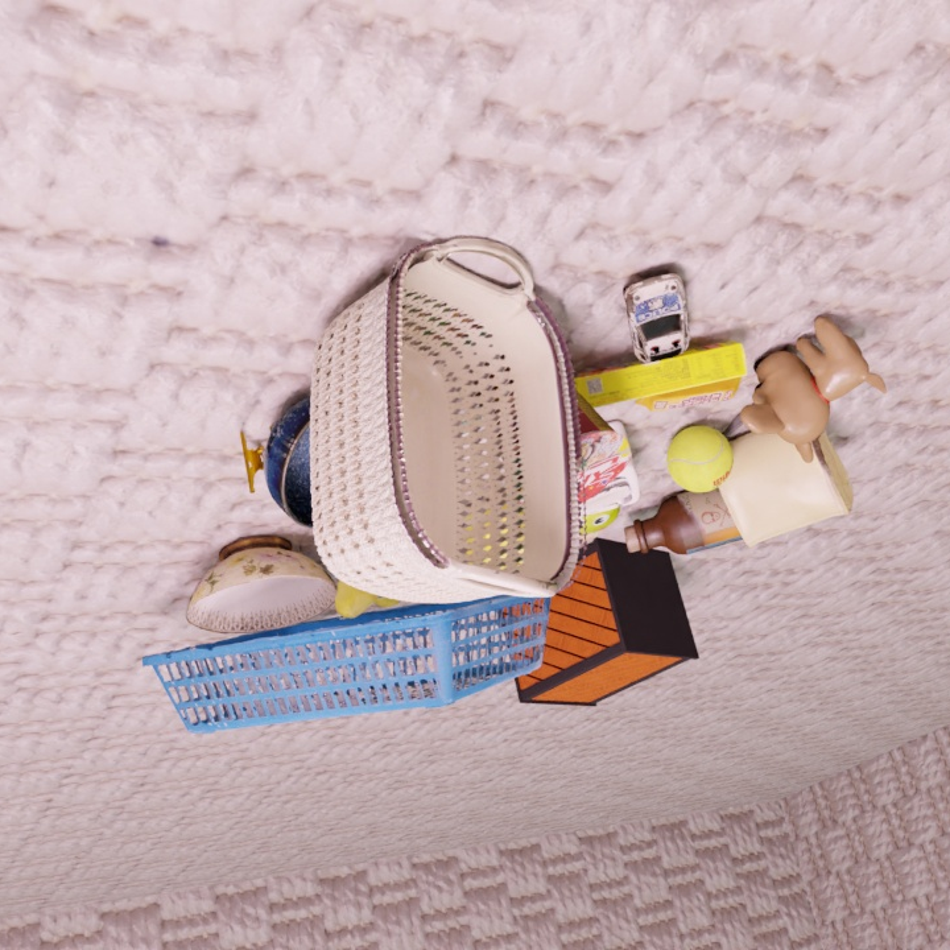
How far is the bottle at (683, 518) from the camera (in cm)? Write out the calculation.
Edge pixels: (625, 537), (729, 511)
True size ≈ 11.8 cm
Size in pixels = √((729 − 625)² + (537 − 511)²) = 107 px
Focal length ≈ 1210 px
Distance from the camera = focal length × true size ÷ size in pixels = 1210 × 11.8 ÷ 107 = 133.4 cm
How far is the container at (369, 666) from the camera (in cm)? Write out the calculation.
Edge pixels: (161, 684), (545, 640)
True size ≈ 39.5 cm
Size in pixels = √((545 − 161)² + (684 − 640)²) = 387 px
Distance from the camera = focal length × true size ÷ size in pixels = 1210 × 39.5 ÷ 387 = 123.5 cm
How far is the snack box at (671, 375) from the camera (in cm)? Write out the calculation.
Edge pixels: (581, 398), (748, 365)
True size ≈ 14.6 cm
Size in pixels = √((748 − 581)² + (398 − 365)²) = 170 px
Distance from the camera = focal length × true size ÷ size in pixels = 1210 × 14.6 ÷ 170 = 103.9 cm
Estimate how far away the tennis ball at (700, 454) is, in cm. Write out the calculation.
Edge pixels: (700, 424), (700, 492)
True size ≈ 6.7 cm
Size in pixels = 492 − 424 = 68 px
Distance from the camera = focal length × true size ÷ size in pixels = 1210 × 6.7 ÷ 68 = 119.2 cm
